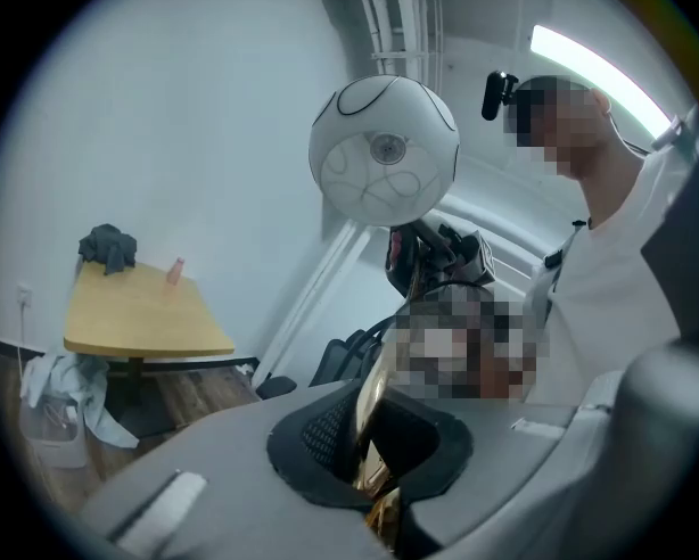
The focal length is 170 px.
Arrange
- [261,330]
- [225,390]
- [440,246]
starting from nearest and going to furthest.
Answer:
1. [440,246]
2. [225,390]
3. [261,330]

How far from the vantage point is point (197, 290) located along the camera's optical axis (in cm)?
77.6

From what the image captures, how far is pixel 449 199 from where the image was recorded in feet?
3.190

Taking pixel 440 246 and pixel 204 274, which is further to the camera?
pixel 204 274

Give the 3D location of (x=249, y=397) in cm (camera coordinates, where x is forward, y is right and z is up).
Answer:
(113.3, -81.9, -96.0)

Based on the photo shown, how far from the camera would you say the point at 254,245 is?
115.6 centimetres

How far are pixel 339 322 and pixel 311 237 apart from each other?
0.857 metres

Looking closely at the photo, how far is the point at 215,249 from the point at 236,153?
0.592 metres

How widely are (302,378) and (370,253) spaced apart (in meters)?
1.244

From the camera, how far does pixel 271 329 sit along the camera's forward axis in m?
1.587

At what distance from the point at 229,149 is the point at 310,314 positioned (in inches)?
48.37

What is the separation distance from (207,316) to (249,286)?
2.105ft

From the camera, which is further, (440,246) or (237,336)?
(237,336)

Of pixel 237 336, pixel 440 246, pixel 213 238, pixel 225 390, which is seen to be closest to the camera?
pixel 440 246

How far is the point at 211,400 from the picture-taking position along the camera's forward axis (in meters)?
0.865

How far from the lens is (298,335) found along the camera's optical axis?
1313mm

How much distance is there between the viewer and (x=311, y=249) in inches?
67.18

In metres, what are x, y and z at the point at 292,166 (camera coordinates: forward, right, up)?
(1.097, -0.425, 0.830)

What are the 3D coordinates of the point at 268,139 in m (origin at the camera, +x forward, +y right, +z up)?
(0.849, -0.517, 0.885)

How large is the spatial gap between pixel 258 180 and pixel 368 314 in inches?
50.06

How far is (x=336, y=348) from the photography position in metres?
1.027

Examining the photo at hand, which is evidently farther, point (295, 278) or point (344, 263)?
point (295, 278)

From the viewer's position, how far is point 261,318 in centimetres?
150.4
